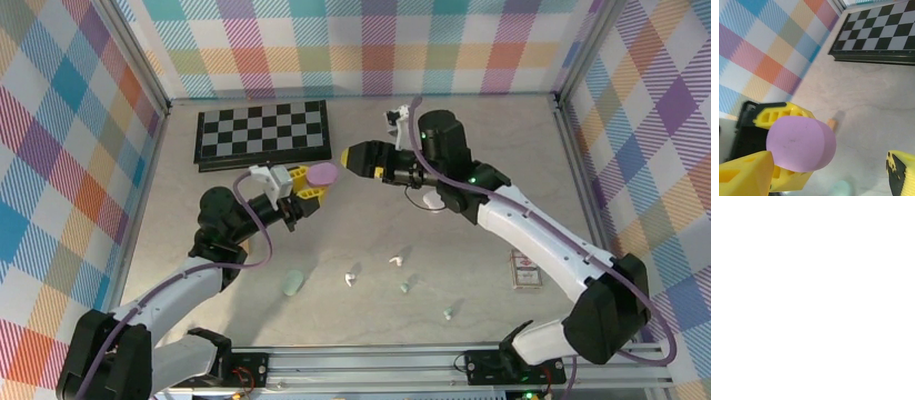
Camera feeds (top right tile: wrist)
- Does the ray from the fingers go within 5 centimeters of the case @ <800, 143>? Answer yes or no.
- Yes.
